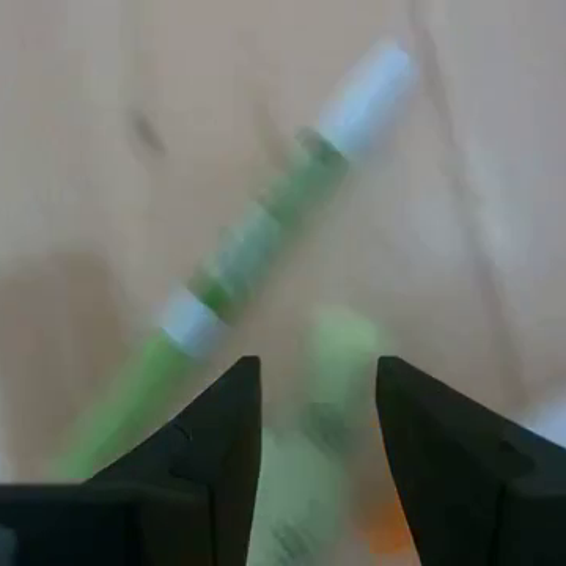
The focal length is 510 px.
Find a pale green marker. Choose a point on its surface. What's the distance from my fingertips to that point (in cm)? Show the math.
Where the fingertips would meet: at (320, 372), depth ≈ 10.9 cm
Pale green marker: at (203, 305), depth ≈ 12.9 cm
Forward = object depth - fingertip depth = 12.9 - 10.9 = 2.0 cm
Right of the fingertips ≈ -2.8 cm
Down from the fingertips ≈ -1.3 cm
Distance = √(forward² + right² + down²) = √(2.0² + (-2.8)² + (-1.3)²) = 3.7 cm
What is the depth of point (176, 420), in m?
0.075
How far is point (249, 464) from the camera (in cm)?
8.3
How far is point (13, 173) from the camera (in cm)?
13.5
